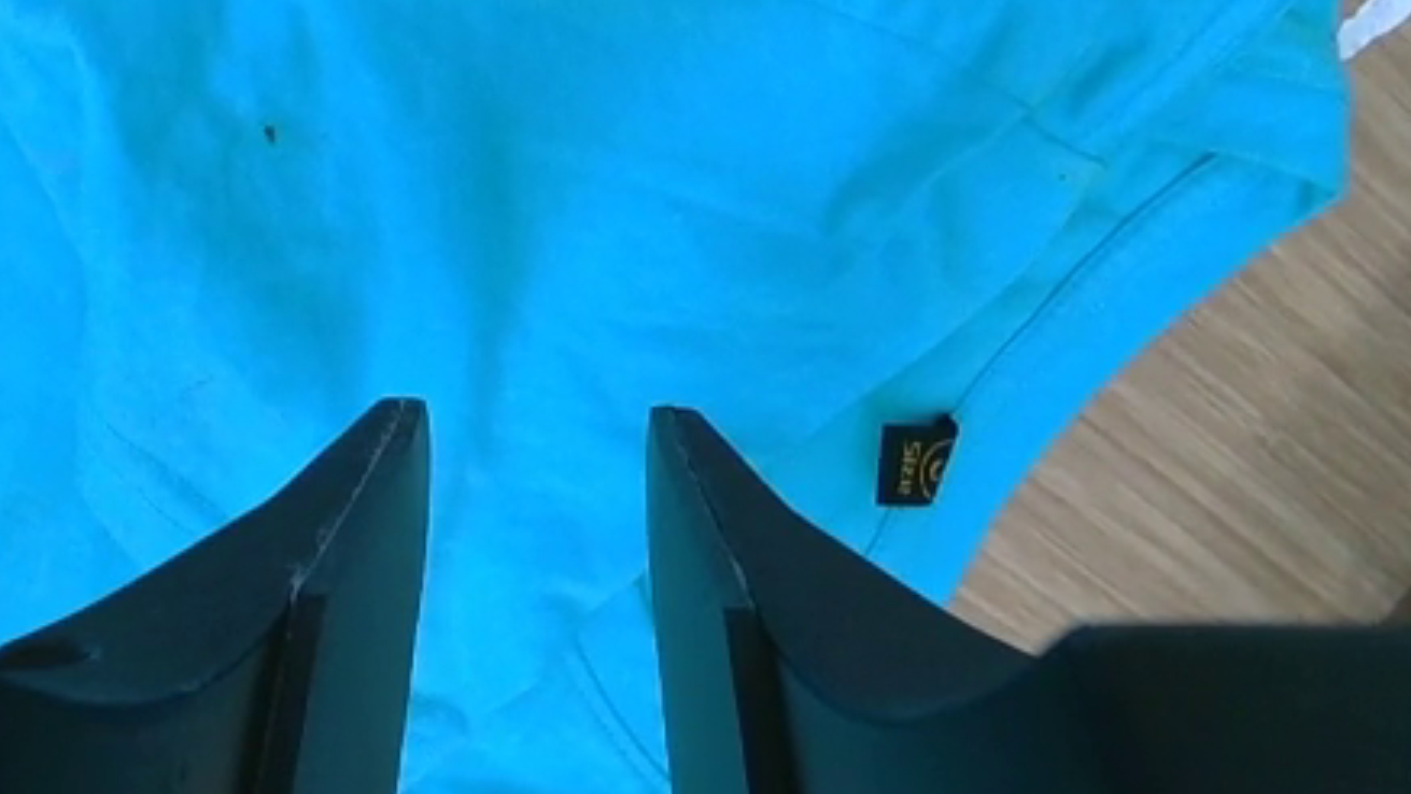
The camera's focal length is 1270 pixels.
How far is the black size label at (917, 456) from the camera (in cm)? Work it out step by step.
Actual size ≈ 1.6 cm
Edge pixels: (914, 503), (920, 420)
Size in the image = √((920 − 914)² + (503 − 420)²) = 83 px
Depth = focal length × actual size / size in the image = 1270 × 1.6 / 83 = 24.5 cm
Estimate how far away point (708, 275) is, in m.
0.23
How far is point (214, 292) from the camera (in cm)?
20.8
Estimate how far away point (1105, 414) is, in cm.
25.9
